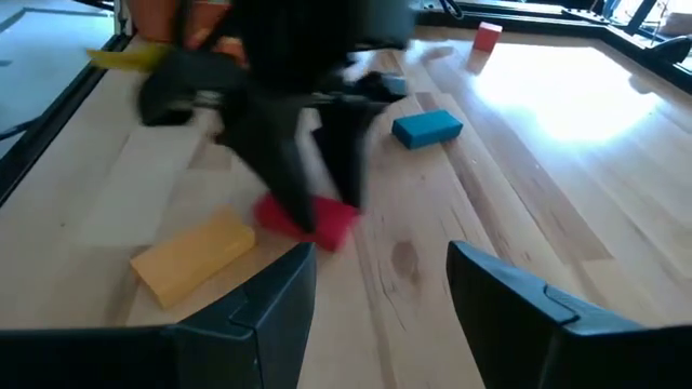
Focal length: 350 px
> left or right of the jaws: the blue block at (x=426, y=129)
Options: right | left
right
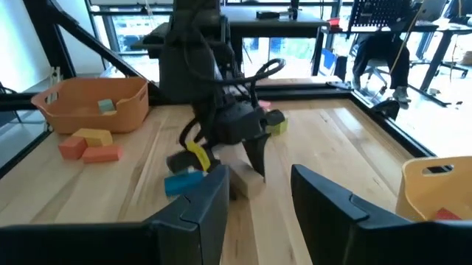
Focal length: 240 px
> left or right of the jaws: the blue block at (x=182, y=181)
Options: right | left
left
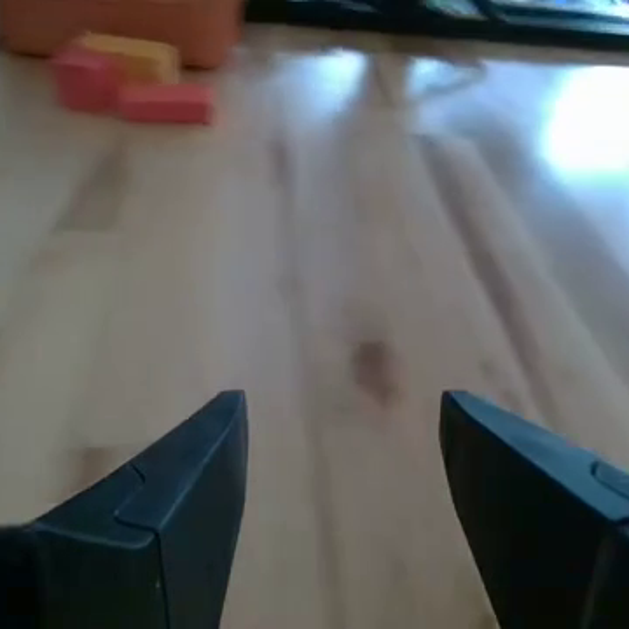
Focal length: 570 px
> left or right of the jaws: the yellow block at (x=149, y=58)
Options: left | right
left
